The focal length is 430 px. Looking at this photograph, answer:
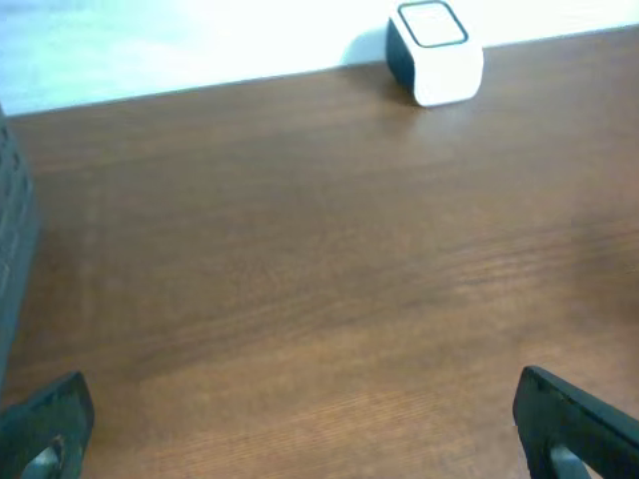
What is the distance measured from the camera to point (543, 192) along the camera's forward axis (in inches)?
16.81

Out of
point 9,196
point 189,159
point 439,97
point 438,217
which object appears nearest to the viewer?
point 9,196

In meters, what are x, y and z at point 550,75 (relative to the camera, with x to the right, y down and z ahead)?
(0.318, -0.227, 0.602)

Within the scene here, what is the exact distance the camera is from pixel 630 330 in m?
0.317

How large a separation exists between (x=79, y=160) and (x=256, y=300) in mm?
291

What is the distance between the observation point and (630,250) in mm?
371

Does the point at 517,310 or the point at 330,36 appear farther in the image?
the point at 330,36

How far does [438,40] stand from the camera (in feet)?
1.719

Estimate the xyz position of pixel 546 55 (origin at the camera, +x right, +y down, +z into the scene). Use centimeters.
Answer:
(33.9, -27.6, 65.2)

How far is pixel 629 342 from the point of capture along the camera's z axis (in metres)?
0.311

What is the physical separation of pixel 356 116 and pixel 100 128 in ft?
1.028

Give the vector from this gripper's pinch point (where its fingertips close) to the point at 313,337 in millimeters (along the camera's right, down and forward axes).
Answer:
(-1, 37, 220)

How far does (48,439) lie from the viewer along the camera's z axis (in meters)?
0.078

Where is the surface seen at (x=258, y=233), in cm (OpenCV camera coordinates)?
(-5.5, -0.5, 39.0)

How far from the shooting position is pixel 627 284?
34.7 cm

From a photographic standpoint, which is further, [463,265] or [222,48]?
[222,48]

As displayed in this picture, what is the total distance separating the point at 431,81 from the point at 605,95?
23.6 cm

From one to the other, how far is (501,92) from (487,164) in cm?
16.9

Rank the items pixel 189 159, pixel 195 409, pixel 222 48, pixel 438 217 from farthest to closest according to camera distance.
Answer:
pixel 222 48, pixel 189 159, pixel 438 217, pixel 195 409

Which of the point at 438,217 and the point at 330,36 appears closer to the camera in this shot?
the point at 438,217

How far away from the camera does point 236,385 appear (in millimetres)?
288

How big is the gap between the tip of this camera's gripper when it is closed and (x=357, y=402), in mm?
201

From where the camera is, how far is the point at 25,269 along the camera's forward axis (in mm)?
351

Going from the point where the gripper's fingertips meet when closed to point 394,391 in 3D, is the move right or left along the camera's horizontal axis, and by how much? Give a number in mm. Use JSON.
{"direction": "right", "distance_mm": 53}

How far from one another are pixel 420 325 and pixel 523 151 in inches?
10.54

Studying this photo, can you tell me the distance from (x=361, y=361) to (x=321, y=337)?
0.110 feet

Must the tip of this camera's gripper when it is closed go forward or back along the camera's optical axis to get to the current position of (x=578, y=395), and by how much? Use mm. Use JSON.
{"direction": "back", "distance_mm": 17}
